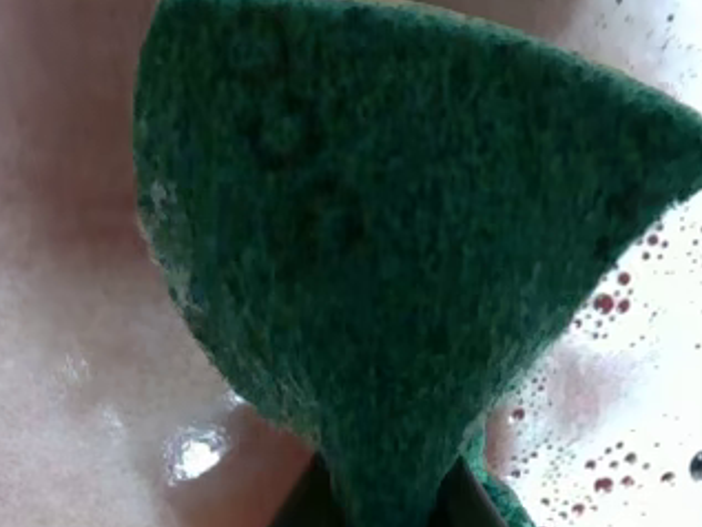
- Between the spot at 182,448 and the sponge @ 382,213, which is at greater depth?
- the spot at 182,448
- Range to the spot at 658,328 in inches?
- 5.0 inches
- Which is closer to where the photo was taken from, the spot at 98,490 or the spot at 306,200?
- the spot at 306,200
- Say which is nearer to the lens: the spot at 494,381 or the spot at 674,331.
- the spot at 494,381
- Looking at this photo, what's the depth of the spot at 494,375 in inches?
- 3.0 inches
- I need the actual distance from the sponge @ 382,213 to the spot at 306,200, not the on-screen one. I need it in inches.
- 0.3 inches
